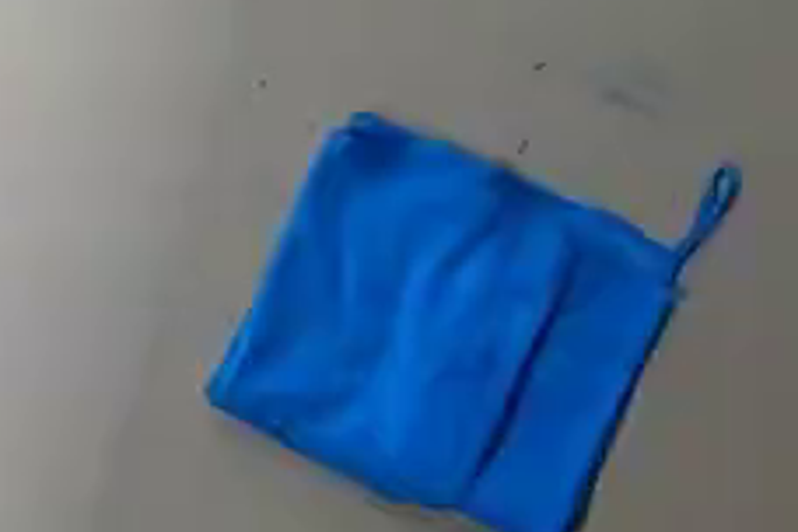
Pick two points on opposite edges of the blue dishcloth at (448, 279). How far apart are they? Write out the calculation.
Physical size ≈ 16.8 cm
Edge pixels: (295, 208), (638, 369)
Size in the image = sqrt((638 - 295)^2 + (369 - 208)^2) = 379 px
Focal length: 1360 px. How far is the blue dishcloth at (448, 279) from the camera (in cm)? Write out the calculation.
Depth = focal length * physical size / size in the image = 1360 * 16.8 / 379 = 60.3 cm
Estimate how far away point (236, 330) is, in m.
0.609
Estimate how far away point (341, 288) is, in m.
0.598
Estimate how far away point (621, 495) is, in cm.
61.0
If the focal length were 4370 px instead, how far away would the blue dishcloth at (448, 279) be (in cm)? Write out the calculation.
Depth = focal length * physical size / size in the image = 4370 * 16.8 / 379 = 193.7 cm
